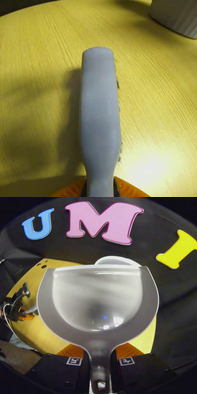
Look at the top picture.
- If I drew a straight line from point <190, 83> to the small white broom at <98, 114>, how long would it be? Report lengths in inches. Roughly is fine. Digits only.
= 7
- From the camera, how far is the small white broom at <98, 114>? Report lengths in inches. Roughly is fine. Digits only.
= 5
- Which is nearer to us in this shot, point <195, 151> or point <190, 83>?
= point <195, 151>
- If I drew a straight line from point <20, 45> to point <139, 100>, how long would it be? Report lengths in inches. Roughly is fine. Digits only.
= 9
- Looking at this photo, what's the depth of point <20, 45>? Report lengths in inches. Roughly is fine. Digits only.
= 8
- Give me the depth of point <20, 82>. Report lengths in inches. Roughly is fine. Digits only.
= 7
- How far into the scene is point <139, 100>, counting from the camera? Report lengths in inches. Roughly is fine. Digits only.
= 7
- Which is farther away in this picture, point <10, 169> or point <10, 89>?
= point <10, 89>
